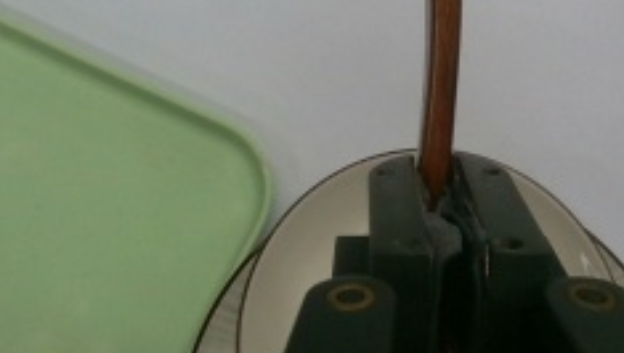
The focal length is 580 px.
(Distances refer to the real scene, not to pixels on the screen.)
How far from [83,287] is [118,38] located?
118 millimetres

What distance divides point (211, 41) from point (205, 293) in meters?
0.12

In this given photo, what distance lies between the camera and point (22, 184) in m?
0.27

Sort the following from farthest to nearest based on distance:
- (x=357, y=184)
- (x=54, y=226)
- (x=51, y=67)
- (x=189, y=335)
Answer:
(x=51, y=67)
(x=54, y=226)
(x=189, y=335)
(x=357, y=184)

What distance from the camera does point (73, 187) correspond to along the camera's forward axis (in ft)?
0.88

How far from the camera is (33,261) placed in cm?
25.9

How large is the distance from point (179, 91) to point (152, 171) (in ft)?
0.13

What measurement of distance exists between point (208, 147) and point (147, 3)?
84 millimetres

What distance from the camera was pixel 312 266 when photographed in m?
0.19

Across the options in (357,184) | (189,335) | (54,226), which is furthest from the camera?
(54,226)

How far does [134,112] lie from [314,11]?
9.7cm

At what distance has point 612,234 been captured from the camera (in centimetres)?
23.8

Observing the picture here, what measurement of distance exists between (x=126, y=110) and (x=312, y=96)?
0.08 metres

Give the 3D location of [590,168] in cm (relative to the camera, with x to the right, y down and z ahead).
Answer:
(12.6, -0.4, 24.8)

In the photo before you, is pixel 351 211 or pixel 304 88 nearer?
pixel 351 211

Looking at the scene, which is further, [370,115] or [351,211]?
[370,115]

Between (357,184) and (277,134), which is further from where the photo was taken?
(277,134)

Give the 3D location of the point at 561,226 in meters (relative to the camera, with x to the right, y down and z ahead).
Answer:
(0.078, 0.016, 0.172)

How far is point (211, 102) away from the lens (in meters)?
0.28

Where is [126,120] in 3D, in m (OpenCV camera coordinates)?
(-0.083, -0.025, 0.273)

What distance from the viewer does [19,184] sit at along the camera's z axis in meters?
0.27

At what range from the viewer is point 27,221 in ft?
0.87

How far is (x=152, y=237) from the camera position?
0.26 m
